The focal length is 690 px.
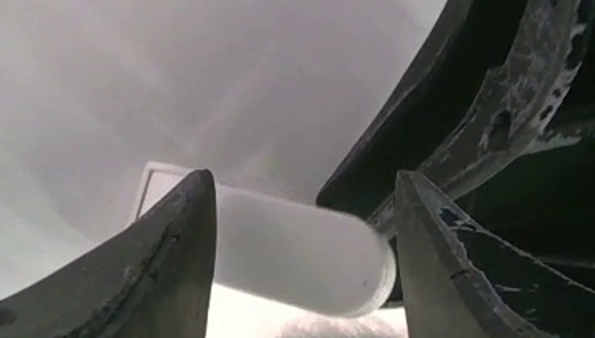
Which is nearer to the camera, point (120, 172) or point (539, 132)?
point (539, 132)

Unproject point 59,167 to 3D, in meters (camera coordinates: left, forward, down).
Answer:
(0.062, 0.183, -0.001)

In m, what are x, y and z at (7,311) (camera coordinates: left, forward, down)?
(0.033, 0.080, 0.016)

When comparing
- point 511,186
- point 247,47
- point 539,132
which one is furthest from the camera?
point 247,47

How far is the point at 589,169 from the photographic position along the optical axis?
14.4 cm

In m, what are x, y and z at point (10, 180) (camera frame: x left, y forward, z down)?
(0.073, 0.179, 0.003)

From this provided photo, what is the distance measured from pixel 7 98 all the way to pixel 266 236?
7.8cm

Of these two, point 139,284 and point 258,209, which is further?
point 258,209

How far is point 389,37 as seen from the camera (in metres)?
0.224

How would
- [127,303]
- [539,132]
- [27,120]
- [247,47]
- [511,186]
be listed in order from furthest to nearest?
[247,47]
[27,120]
[511,186]
[539,132]
[127,303]

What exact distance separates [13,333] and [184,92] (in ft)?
0.437

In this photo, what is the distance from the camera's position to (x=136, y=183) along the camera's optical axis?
0.627 feet

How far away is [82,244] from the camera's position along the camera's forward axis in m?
0.185

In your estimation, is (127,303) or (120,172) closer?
(127,303)

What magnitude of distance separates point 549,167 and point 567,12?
1.84 inches

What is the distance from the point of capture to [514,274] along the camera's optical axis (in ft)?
0.296

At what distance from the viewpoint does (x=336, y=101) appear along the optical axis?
216 mm

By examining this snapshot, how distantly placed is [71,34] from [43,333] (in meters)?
0.132

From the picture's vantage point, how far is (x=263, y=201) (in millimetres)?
165

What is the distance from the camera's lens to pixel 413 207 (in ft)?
0.409

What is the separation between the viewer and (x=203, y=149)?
7.83 inches

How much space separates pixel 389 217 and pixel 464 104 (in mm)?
32

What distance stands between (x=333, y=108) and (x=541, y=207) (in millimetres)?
81
